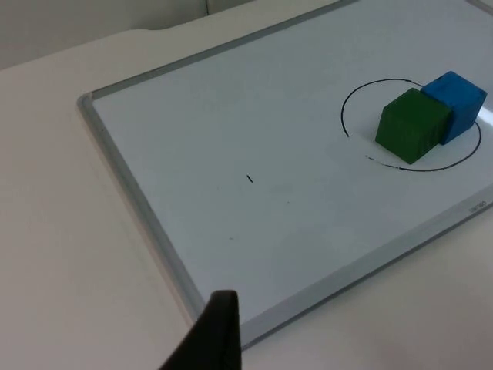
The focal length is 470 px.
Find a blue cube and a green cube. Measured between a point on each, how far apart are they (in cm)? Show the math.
Blue cube: at (452, 90), depth ≈ 50.5 cm
Green cube: at (413, 121), depth ≈ 48.2 cm
Difference in the image plane ≈ 6.1 cm
Depth difference = 50.5 − 48.2 = 2.3 cm
Total distance = √(difference in the image plane² + depth difference²) = √(6.1² + 2.3²) = 6.5 cm
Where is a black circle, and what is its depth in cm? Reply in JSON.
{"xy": [386, 80], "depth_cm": 60.2}
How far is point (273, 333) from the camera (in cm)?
39.7
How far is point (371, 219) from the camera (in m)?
0.467
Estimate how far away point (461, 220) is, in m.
0.464
